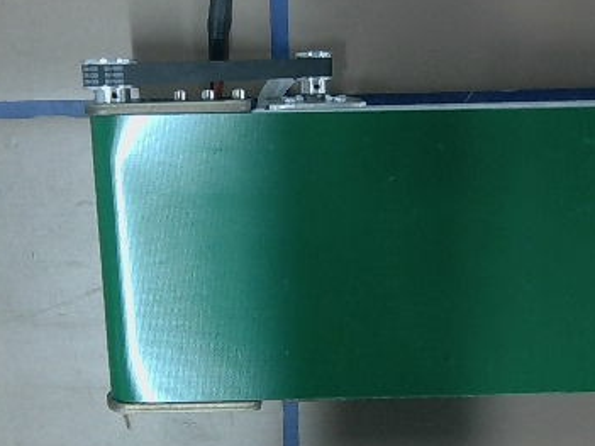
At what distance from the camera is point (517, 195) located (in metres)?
0.387

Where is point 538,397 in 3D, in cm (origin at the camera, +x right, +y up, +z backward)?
(14.9, -10.8, -48.9)

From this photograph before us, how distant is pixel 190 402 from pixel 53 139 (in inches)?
6.70

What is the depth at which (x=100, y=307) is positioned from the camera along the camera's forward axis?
1.549 feet

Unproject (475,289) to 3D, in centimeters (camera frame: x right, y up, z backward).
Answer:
(8.9, -3.3, -39.6)

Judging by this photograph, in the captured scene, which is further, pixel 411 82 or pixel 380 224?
pixel 411 82

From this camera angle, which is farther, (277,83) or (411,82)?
(411,82)

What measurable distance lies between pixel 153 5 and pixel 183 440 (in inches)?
10.35

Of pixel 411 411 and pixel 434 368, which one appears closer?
pixel 434 368

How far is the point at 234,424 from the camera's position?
49.0 centimetres

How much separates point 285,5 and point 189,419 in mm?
256

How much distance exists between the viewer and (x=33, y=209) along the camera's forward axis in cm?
45.8

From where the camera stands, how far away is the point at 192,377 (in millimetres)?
403

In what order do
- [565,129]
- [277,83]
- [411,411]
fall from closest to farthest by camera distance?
[565,129] → [277,83] → [411,411]

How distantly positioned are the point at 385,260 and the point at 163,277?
0.365 feet

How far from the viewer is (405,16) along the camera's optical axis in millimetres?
438

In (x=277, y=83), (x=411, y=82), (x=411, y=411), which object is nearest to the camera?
(x=277, y=83)

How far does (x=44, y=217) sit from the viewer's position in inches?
18.09

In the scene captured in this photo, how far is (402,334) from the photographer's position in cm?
40.0

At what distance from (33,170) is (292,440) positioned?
0.747ft

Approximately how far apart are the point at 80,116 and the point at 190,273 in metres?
0.124

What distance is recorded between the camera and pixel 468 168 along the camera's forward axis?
1.259 feet

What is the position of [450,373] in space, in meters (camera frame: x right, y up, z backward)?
(0.078, -0.077, -0.404)
